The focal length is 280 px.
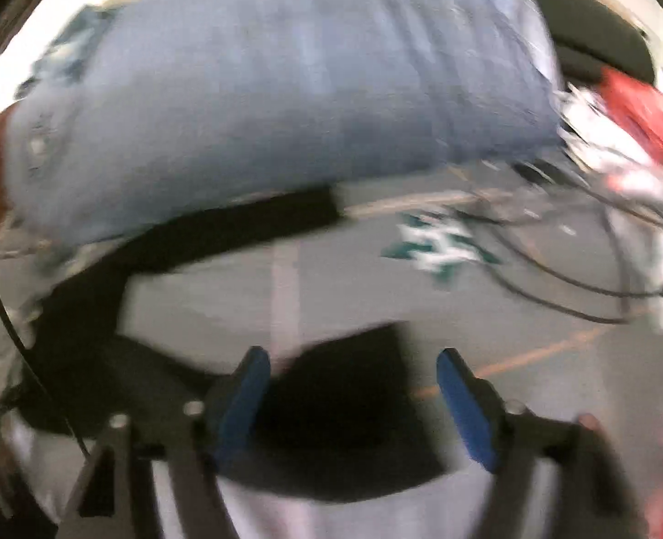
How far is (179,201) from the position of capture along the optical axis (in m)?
0.412

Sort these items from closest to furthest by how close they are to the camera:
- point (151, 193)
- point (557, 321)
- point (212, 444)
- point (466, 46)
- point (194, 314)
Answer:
point (212, 444) → point (557, 321) → point (194, 314) → point (466, 46) → point (151, 193)

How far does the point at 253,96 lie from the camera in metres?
0.334

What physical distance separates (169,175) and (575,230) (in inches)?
22.32

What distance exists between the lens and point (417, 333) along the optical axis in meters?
0.194

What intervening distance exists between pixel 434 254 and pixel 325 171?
0.758ft

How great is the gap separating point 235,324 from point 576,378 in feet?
0.925

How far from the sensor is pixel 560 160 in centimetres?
32.0

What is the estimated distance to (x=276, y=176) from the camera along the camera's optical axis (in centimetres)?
40.2

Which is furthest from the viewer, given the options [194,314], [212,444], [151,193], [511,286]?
[151,193]

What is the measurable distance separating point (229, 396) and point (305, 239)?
8.53 inches

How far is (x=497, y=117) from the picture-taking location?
1.123 ft

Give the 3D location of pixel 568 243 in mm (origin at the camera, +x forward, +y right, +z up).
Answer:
(218, 249, 28)

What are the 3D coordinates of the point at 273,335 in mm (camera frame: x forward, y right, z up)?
(216, -46, -52)

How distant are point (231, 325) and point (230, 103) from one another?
0.311 meters

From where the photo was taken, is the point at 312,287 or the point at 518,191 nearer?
the point at 312,287

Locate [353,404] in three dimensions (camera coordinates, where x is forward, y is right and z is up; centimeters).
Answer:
(16.5, 1.3, -8.6)

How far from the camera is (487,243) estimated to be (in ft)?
0.787

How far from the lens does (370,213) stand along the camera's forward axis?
301 mm

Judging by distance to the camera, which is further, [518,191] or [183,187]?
[183,187]

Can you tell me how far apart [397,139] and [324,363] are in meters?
0.329

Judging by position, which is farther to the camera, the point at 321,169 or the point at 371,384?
the point at 321,169

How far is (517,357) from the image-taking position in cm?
16.6
